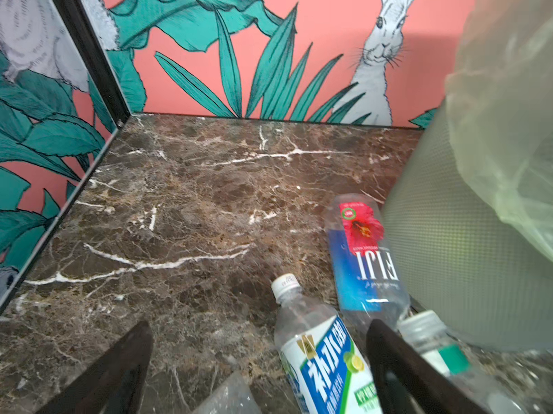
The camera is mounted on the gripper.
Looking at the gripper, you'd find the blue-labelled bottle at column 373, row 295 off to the right in this shot.
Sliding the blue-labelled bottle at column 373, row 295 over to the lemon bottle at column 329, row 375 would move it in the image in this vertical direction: down.
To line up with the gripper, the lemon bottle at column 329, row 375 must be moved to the left in this image.
